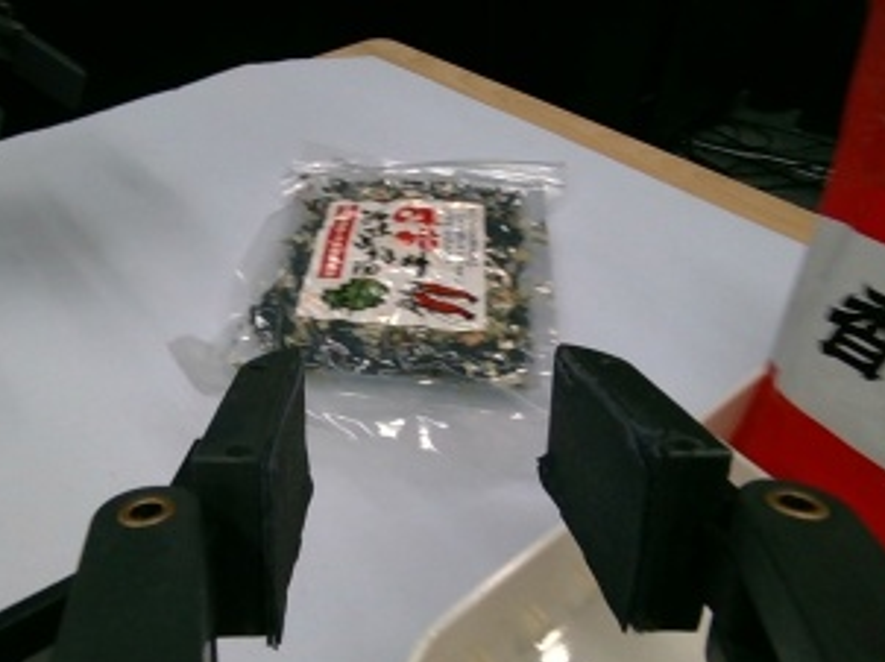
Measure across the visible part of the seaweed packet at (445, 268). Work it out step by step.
True size ≈ 16.5 cm
Opposite edges: (263, 255), (549, 276)
Size in pixels = √((549 - 263)² + (276 - 255)²) = 287 px
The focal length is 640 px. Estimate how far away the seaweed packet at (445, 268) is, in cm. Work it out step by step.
Distance from the camera = focal length · true size / size in pixels = 640 · 16.5 / 287 = 36.8 cm
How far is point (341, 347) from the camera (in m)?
0.321
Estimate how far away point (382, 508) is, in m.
0.272
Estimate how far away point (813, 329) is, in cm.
21.5
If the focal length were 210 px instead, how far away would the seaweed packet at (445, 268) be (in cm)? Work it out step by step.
Distance from the camera = focal length · true size / size in pixels = 210 · 16.5 / 287 = 12.1 cm
